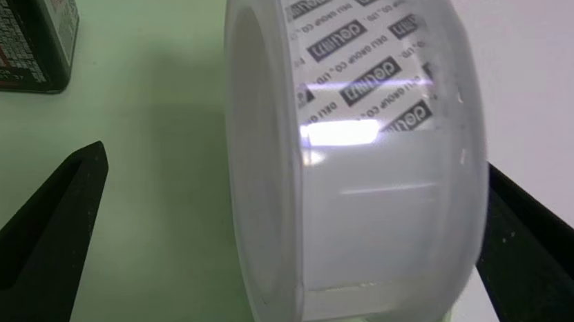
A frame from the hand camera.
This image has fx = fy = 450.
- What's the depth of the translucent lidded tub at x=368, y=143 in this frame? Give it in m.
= 0.085
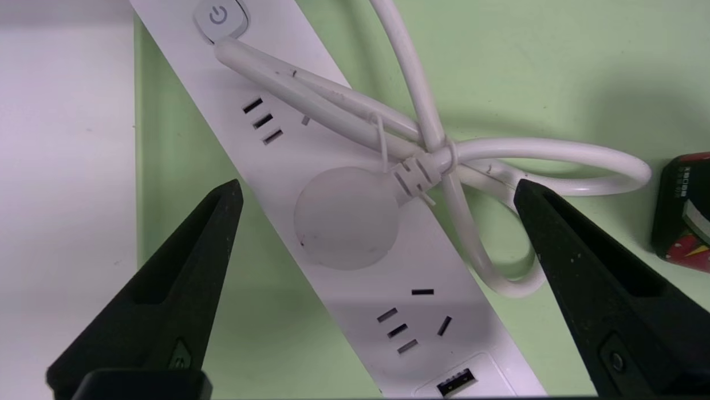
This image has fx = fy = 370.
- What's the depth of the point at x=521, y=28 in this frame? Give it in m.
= 0.152
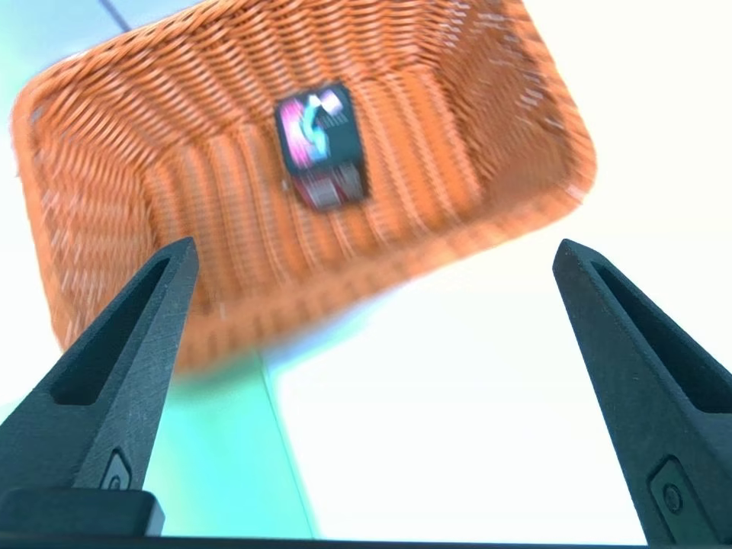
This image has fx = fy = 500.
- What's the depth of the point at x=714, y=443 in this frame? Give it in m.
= 0.070
